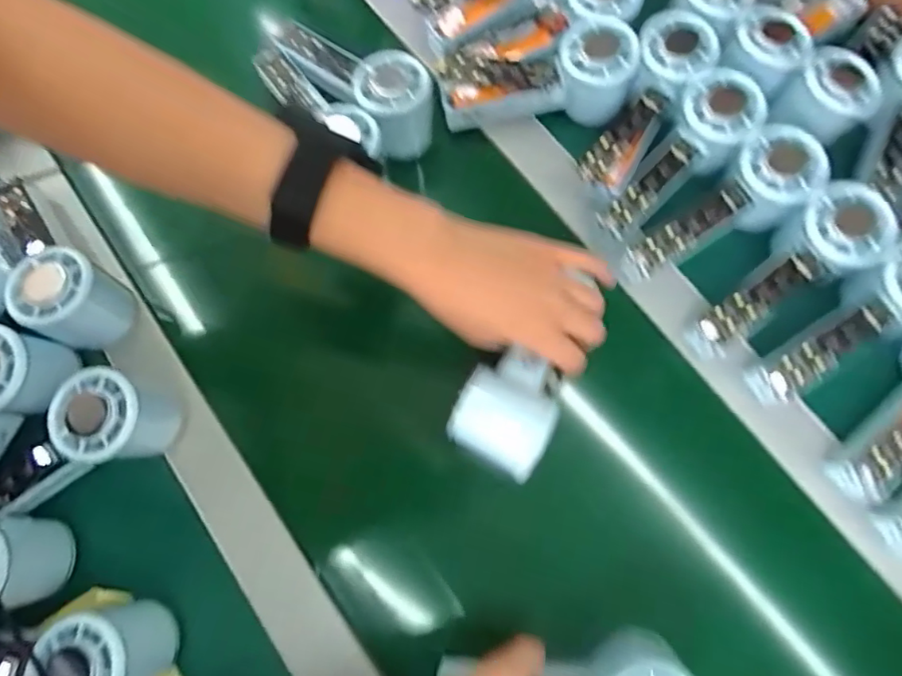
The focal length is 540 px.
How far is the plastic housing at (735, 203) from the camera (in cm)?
40.6
